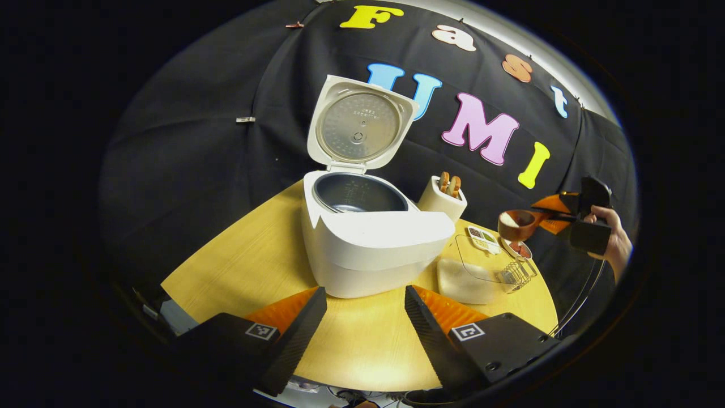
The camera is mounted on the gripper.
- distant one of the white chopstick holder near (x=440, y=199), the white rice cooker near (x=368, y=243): The white chopstick holder.
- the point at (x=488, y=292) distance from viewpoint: 0.37 m.
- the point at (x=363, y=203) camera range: 0.50 m.
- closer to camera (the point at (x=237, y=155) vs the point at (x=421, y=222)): The point at (x=421, y=222).
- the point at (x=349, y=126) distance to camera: 0.38 m.
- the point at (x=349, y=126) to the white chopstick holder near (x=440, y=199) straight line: 0.34 m.
